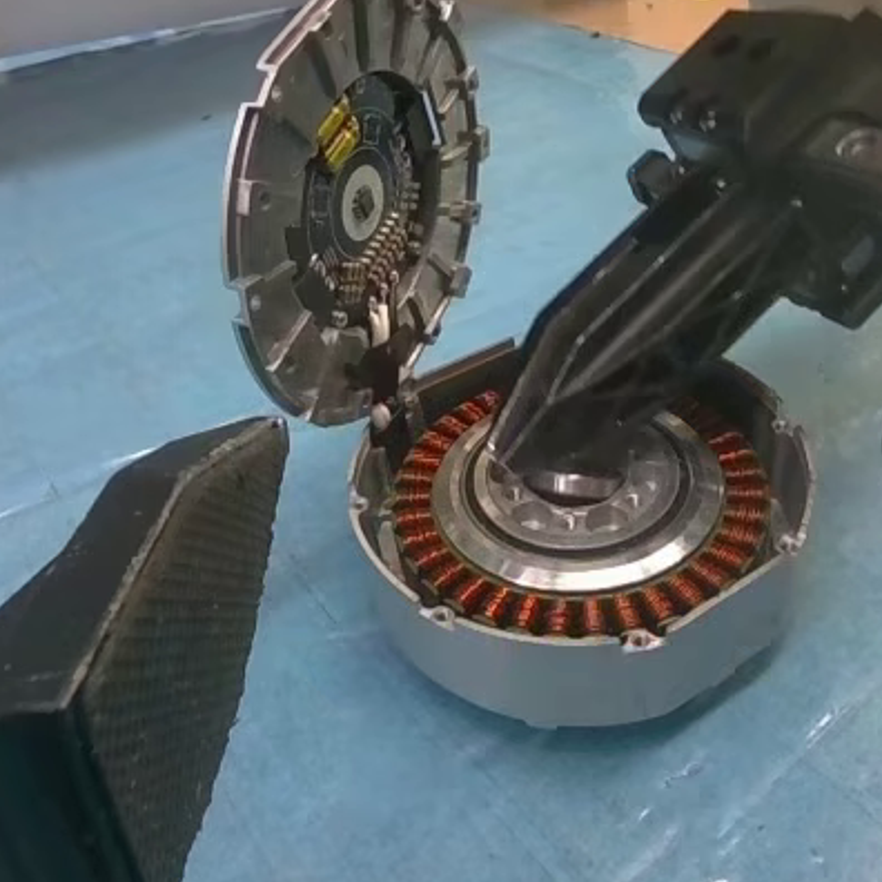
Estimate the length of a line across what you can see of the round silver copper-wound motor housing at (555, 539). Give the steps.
Real size ~ 8.5 cm
Endpoints: (355, 525), (797, 557)
Apparent size = sqrt((797 - 355)**2 + (557 - 525)**2) = 443 px
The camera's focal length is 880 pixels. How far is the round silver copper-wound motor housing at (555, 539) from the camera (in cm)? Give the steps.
Depth = focal length * real size / apparent size = 880 * 8.5 / 443 = 16.9 cm
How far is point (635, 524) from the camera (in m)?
0.172
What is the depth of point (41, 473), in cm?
24.0
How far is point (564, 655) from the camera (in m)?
0.147
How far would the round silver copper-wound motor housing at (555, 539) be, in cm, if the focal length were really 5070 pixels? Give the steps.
Depth = focal length * real size / apparent size = 5070 * 8.5 / 443 = 97.3 cm
